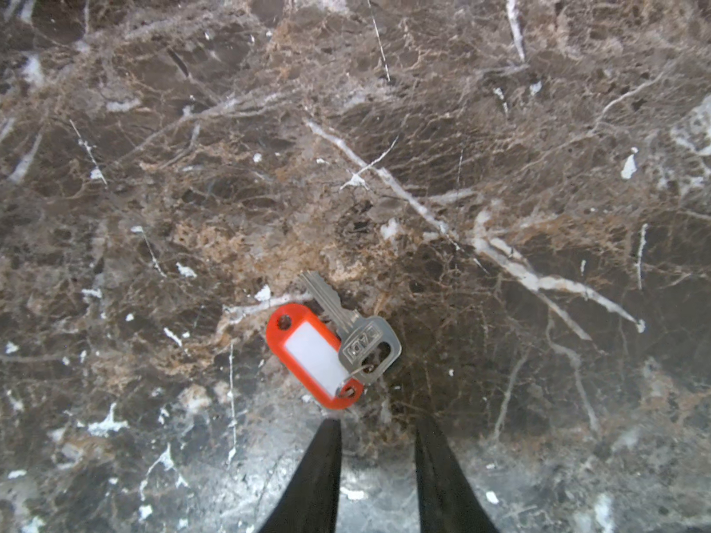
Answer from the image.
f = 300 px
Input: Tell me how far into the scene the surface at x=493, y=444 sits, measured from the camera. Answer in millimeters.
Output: 121
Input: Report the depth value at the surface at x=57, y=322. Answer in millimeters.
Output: 141
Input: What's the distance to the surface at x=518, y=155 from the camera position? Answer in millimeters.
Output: 131
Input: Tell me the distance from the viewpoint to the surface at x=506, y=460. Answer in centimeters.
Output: 12.0
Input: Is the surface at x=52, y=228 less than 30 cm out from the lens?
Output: yes
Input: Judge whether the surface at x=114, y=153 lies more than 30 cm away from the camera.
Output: no
